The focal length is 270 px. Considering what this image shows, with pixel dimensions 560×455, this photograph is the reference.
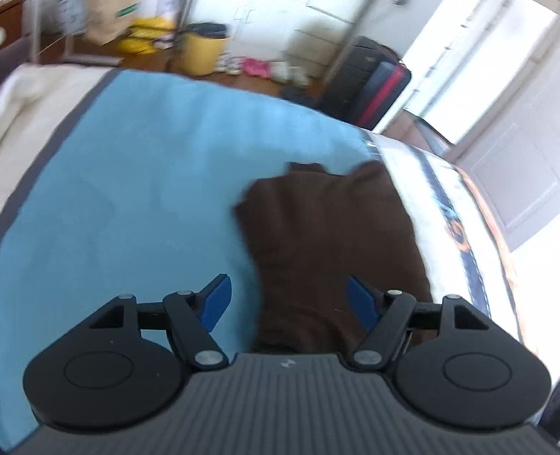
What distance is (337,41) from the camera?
5.047ft

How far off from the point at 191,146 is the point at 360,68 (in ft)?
3.41

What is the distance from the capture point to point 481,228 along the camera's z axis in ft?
1.72

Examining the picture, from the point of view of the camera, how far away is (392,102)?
1.09 m

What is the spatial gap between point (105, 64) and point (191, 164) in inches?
49.44

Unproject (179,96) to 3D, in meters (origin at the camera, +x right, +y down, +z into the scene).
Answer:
(-0.168, -0.216, 0.391)

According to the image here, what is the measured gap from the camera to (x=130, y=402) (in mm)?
43

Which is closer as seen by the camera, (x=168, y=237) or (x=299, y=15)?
(x=168, y=237)

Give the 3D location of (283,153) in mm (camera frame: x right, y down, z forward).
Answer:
(5, -110, 395)

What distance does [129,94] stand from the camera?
355mm

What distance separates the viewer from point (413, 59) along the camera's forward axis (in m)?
1.04

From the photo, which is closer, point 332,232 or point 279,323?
point 279,323

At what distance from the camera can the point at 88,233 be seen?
22.5 centimetres

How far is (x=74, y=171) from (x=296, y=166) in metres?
0.30

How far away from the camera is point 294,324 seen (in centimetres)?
22.3

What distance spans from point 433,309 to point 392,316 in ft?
0.06

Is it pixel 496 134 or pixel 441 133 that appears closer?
pixel 496 134

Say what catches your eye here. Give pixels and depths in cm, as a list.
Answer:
- blue blanket (138, 210): 26.2 cm
- dark brown garment (330, 239): 30.1 cm
- yellow bin (203, 47): 107.7 cm
